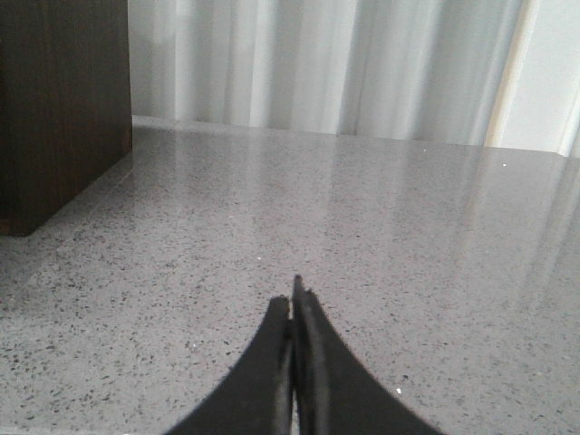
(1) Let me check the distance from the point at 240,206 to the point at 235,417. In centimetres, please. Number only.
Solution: 37.7
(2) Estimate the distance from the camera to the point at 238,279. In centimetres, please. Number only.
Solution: 31.5
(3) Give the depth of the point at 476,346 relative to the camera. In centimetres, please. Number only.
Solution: 27.3
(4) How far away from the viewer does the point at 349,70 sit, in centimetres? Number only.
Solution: 73.6
